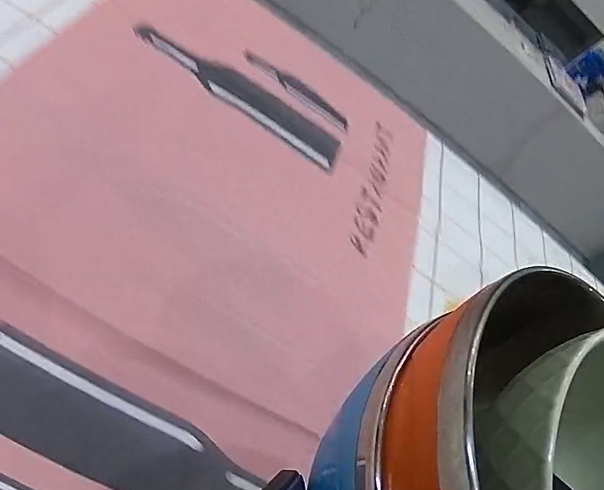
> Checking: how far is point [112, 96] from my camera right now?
Maybe 0.347 m.
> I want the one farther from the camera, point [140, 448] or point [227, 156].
Point [227, 156] lies farther out.
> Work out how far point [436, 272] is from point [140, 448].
Approximately 0.272 m.
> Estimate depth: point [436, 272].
Depth: 0.437 m.
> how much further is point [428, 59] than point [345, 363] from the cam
1.152 m behind.
